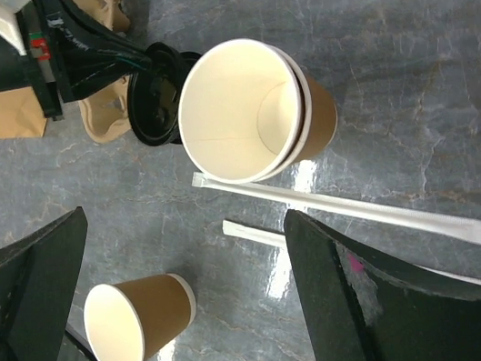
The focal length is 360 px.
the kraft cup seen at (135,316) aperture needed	7.8 centimetres.
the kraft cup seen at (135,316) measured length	11.3 centimetres.
